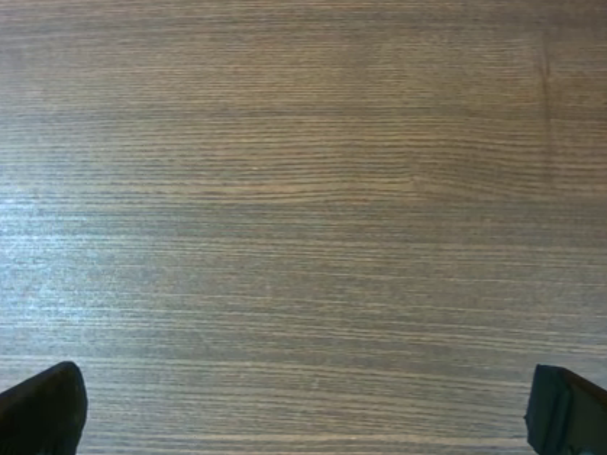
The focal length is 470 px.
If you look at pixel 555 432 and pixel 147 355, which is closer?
pixel 555 432

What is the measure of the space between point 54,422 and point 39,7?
0.299 meters

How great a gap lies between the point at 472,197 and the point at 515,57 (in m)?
0.090

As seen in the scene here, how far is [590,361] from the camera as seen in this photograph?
23.0 cm

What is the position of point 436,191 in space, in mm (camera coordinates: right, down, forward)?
(72, -19, 253)

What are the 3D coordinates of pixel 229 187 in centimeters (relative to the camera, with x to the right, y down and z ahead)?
(-4.1, -2.2, 26.1)

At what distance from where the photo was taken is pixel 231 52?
11.01 inches

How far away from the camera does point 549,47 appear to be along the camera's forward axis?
26.6cm

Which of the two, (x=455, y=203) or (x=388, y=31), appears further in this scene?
(x=388, y=31)

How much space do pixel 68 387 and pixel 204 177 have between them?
0.183 meters

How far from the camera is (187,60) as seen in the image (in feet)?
0.920

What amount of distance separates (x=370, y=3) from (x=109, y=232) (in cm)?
20.3

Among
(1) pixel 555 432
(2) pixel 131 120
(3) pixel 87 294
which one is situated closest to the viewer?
(1) pixel 555 432

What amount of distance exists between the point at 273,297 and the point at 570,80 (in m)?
0.207

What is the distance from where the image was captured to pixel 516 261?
0.242 m

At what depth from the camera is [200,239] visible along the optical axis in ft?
0.841

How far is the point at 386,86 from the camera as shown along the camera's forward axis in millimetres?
268

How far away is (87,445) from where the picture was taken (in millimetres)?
238

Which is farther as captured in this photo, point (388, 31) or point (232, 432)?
point (388, 31)

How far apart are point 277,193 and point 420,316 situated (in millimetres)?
100

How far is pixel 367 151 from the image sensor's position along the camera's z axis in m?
0.261

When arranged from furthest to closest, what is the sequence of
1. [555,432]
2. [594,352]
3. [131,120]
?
[131,120] > [594,352] > [555,432]

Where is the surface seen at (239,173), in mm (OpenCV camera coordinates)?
(-35, -30, 263)
